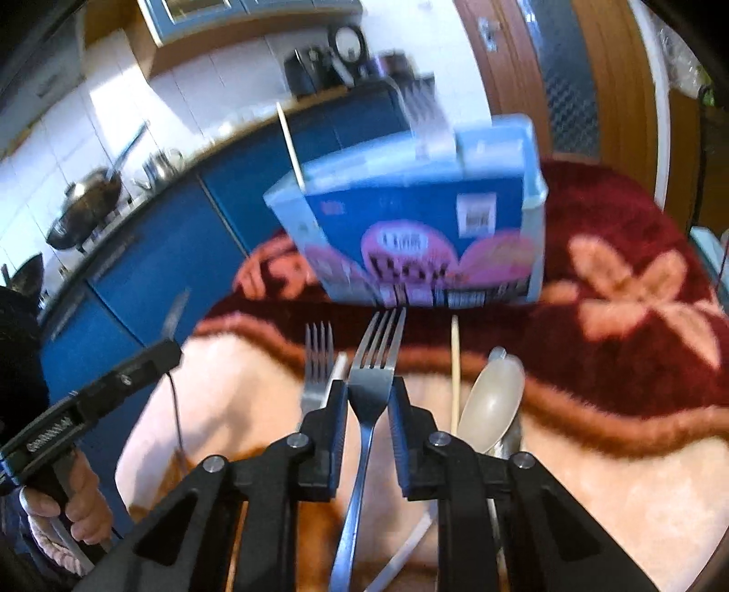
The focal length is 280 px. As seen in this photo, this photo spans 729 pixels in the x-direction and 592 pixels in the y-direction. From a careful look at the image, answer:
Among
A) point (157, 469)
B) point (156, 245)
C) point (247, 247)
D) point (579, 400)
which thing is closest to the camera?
point (579, 400)

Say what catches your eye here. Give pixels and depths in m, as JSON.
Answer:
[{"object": "wooden chopstick", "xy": [454, 369], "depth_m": 0.158}, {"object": "pale plastic spoon", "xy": [494, 401], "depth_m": 0.128}, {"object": "white chopstick", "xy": [339, 364], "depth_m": 0.186}]

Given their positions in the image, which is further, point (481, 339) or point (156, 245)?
point (156, 245)

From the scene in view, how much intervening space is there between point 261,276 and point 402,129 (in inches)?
41.20

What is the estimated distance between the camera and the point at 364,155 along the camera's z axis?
0.19m

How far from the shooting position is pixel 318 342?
0.20 meters

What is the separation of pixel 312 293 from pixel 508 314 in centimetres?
20.6

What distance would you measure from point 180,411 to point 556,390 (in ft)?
1.02

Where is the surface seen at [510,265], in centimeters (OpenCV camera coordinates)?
(8.9, -3.1, 15.3)

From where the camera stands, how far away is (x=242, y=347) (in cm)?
25.0

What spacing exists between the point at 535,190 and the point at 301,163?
2.542 feet

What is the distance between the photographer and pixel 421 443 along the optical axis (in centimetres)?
7.9

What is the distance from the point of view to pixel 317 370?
0.631 feet

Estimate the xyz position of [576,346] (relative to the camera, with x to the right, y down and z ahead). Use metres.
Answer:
(0.131, 0.019, 0.137)

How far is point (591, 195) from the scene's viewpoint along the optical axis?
0.23m

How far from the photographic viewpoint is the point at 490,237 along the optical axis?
0.452ft

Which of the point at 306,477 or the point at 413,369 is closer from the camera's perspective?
the point at 306,477

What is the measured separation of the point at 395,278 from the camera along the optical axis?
19.1cm
